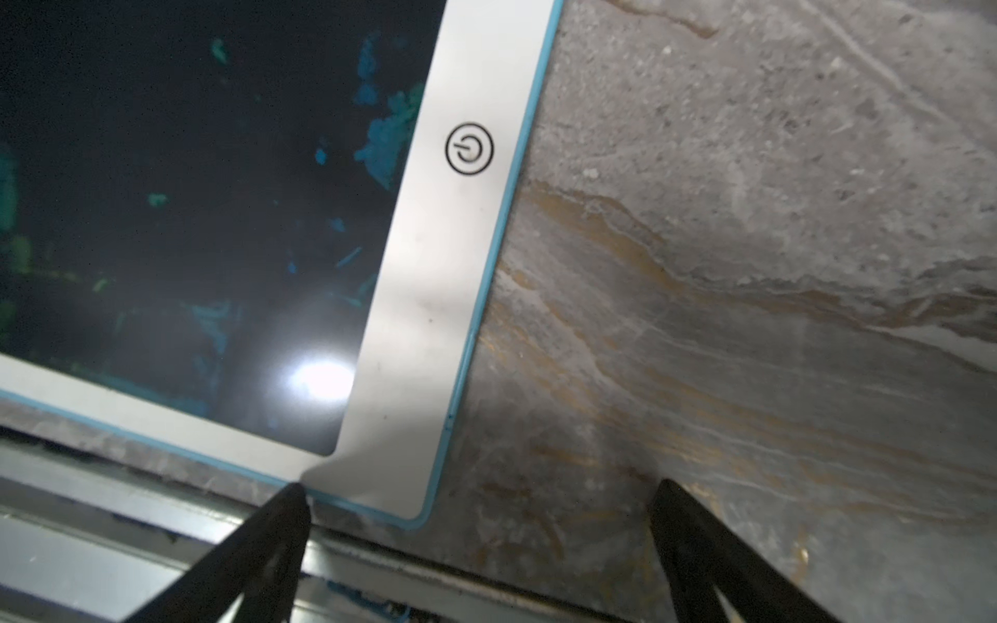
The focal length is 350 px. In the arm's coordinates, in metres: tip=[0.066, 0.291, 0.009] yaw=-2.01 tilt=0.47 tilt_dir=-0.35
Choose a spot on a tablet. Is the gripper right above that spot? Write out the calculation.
Tablet: at (261, 163)
Where the gripper would land: (488, 496)
Error right in the picture ≈ -0.065 m
Error up in the picture ≈ 0.088 m
Picture right, in the arm's axes = (cos(yaw), sin(yaw)) = (cos(-2.01), sin(-2.01)) = (-0.425, -0.905)
Picture up, in the arm's axes = (-sin(yaw), cos(yaw)) = (0.905, -0.425)
Move = error right × picture right + error up × picture up = -0.065 × (-0.425, -0.905) + 0.088 × (0.905, -0.425) = (0.107, 0.021) m
Goal = tip + move = (0.066, 0.291) + (0.107, 0.021) = (0.173, 0.312) m
Length of the move = √(0.107² + 0.021²) = 0.109 m
Lined up (within 0.02 m)? 0.109 ≥ 0.02, so no
